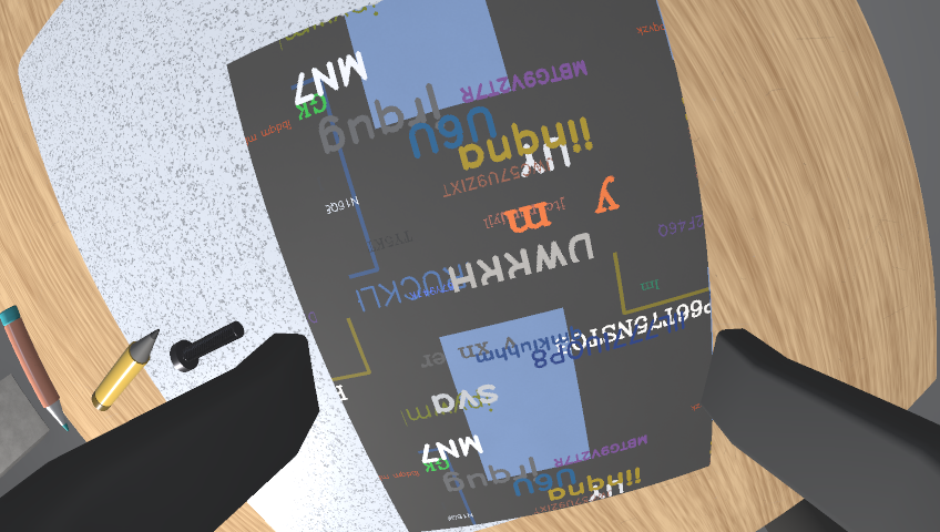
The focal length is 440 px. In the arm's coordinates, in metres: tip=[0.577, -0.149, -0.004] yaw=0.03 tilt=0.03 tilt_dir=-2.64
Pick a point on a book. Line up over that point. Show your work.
Book: at (493, 245)
Spot straight below the gripper: (507, 298)
Error right in the image ≈ -0.005 m
Error up in the image ≈ 0.019 m
Image right, in the arm's axes = (cos(yaw), sin(yaw)) = (cos(0.03), sin(0.03)) = (1.000, 0.030)
Image up, in the arm's axes = (-sin(yaw), cos(yaw)) = (-0.030, 1.000)
Move = error right * image right + error up * image up = -0.005 * (1.000, 0.030) + 0.019 * (-0.030, 1.000) = (-0.006, 0.019) m
Goal = tip + move = (0.577, -0.149) + (-0.006, 0.019) = (0.571, -0.130) m
Distance to move = sqrt((-0.006)^2 + 0.019^2) = 0.01992 m
Already lined up (within 0.02 m)? 0.01992 < 0.02, so yes
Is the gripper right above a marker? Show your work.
Marker: at (123, 371)
Spot straight below the gripper: (507, 298)
Error right in the image ≈ -0.197 m
Error up in the image ≈ -0.049 m
Image right, in the arm's axes = (cos(yaw), sin(yaw)) = (cos(0.03), sin(0.03)) = (1.000, 0.030)
Image up, in the arm's axes = (-sin(yaw), cos(yaw)) = (-0.030, 1.000)
Move = error right * image right + error up * image up = -0.197 * (1.000, 0.030) + (-0.049) * (-0.030, 1.000) = (-0.196, -0.055) m
Goal = tip + move = (0.577, -0.149) + (-0.196, -0.055) = (0.381, -0.204) m
Distance to move = sqrt((-0.196)^2 + (-0.055)^2) = 0.204 m
Lined up (within 0.02 m)? 0.204 >= 0.02, so no
